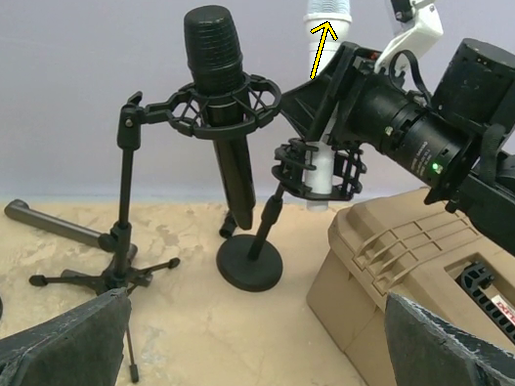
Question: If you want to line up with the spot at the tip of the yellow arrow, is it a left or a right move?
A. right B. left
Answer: A

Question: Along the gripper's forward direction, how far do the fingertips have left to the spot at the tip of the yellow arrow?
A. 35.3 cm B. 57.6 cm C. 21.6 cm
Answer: A

